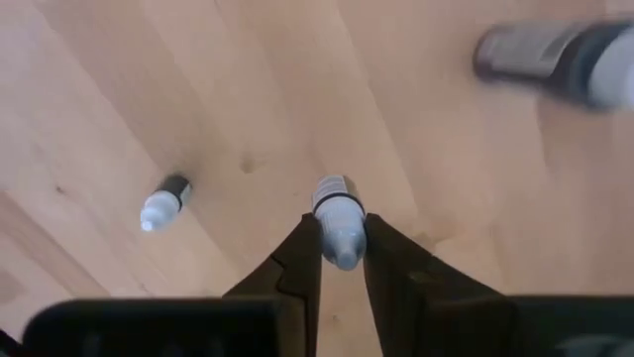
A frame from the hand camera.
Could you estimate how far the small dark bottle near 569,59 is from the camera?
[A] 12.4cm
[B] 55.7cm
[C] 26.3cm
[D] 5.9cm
A
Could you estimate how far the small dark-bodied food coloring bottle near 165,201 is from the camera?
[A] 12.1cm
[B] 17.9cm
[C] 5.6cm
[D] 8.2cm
B
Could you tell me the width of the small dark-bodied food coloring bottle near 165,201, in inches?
0.7in
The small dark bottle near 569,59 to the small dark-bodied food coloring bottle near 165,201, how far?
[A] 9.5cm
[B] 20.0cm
B
